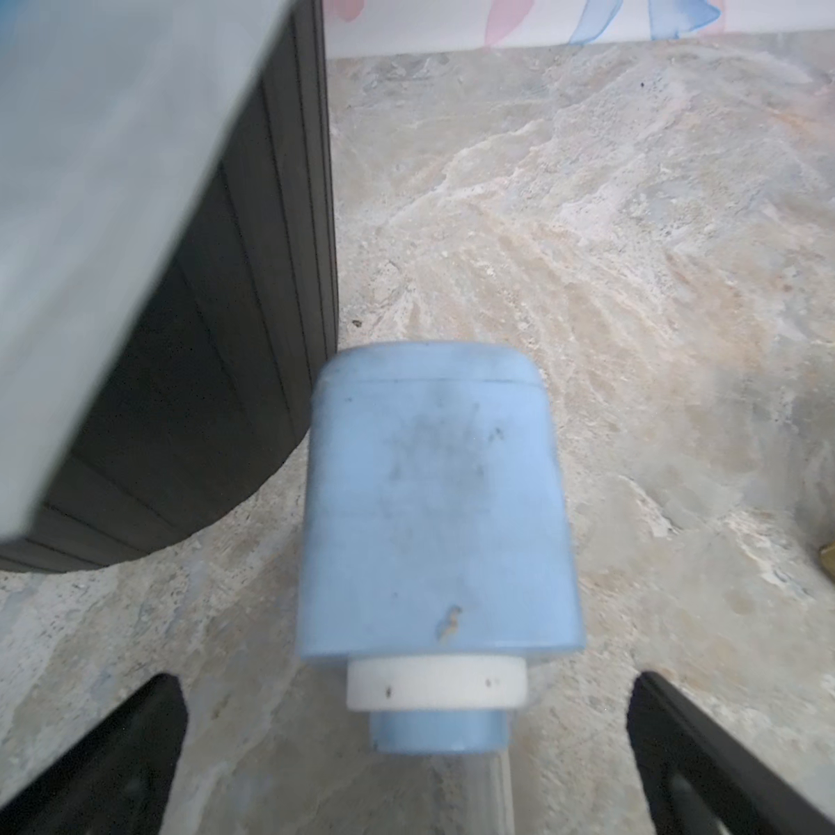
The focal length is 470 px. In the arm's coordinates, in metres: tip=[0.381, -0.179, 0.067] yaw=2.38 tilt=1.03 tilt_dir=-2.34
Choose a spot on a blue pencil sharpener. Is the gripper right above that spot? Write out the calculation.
Blue pencil sharpener: pixel (435, 506)
Going straight down, the gripper lands at: (408, 689)
Error right in the picture ~ 0.005 m
Error up in the picture ~ 0.027 m
Picture right, in the arm's axes = (cos(yaw), sin(yaw)) = (cos(2.38), sin(2.38)) = (-0.724, 0.690)
Picture up, in the arm's axes = (-sin(yaw), cos(yaw)) = (-0.690, -0.724)
Move = error right * picture right + error up * picture up = 0.005 * (-0.724, 0.690) + 0.027 * (-0.690, -0.724) = (-0.022, -0.016) m
Target = tip + move = (0.381, -0.179) + (-0.022, -0.016) = (0.359, -0.195) m
Length of the move = sqrt((-0.022)**2 + (-0.016)**2) = 0.027 m
Lined up (within 0.02 m)? 0.027 >= 0.02, so no
